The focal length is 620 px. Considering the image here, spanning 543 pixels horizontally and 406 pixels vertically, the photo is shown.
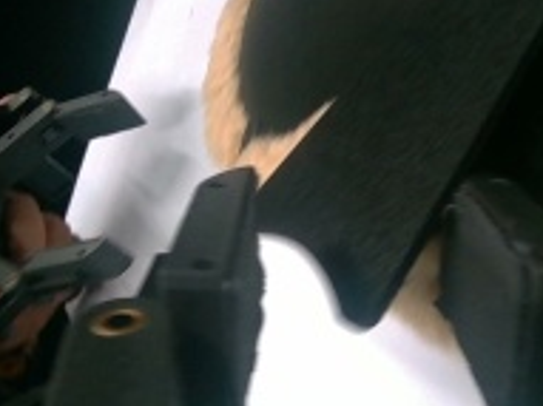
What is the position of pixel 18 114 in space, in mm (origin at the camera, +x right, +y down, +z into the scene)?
(-136, -48, 337)

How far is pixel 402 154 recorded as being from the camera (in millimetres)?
104

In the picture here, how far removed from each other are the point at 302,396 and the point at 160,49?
0.889 ft

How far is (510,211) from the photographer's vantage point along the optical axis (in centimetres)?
7.9

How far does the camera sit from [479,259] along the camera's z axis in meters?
0.08

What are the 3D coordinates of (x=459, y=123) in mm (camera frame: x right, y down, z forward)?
(30, -13, 97)

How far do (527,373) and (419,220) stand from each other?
3.0 centimetres

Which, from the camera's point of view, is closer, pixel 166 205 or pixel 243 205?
pixel 243 205

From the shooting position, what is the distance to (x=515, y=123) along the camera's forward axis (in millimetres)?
104

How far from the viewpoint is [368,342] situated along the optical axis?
163mm

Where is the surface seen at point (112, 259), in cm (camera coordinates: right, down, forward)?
(-7.0, 2.5, 27.6)

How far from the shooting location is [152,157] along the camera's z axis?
353 millimetres

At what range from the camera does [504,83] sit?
0.09m

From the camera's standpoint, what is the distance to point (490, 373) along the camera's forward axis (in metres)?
0.08

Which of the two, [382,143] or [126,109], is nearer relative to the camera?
[382,143]

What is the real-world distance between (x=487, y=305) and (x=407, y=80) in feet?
0.17

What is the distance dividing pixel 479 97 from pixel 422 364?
0.239 feet

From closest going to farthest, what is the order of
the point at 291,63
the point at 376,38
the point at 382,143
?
the point at 382,143
the point at 376,38
the point at 291,63

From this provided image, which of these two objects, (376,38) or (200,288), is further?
(376,38)

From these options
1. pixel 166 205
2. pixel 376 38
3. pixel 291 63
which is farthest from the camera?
pixel 166 205

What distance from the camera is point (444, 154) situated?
0.317 feet

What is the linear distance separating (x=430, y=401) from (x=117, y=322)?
0.09 meters

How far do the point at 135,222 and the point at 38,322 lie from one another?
0.09 m
